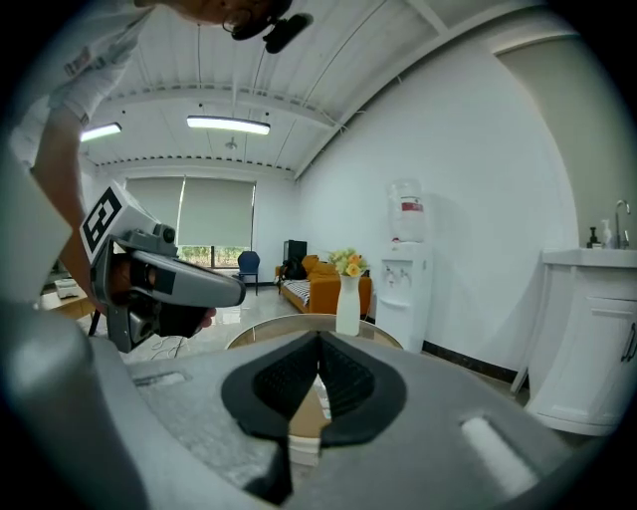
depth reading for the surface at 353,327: 0.54 meters
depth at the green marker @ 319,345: not visible
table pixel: 262,331
